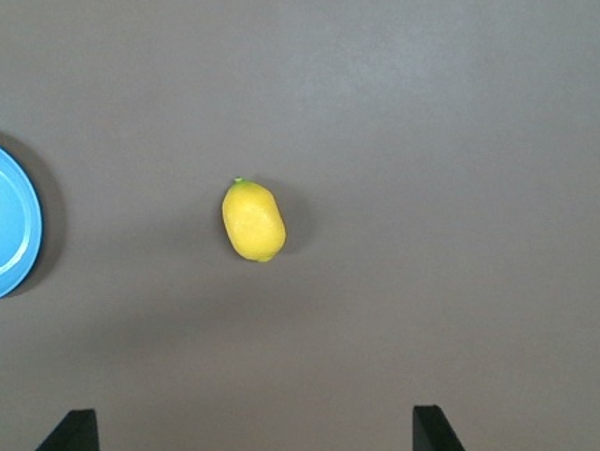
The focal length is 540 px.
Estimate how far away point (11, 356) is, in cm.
63.3
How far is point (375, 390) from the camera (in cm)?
63.2
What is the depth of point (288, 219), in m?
0.599
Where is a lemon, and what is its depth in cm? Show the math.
Position in the image: (253, 223)
Opposite edges: (237, 179), (267, 261)
Size in pixels = sqrt((267 - 237)^2 + (261 - 179)^2) = 87 px
Real size: about 9.1 cm
Depth = focal length * real size / size in pixels = 540 * 9.1 / 87 = 56.5 cm
